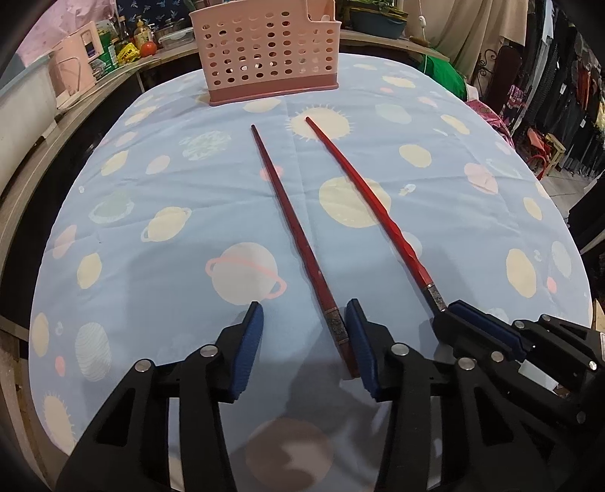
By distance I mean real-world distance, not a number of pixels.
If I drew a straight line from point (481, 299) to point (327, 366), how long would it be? 11.6 centimetres
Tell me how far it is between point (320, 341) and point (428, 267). 8.6 centimetres
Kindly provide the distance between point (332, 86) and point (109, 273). 34.4 centimetres
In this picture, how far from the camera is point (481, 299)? 12.5 centimetres
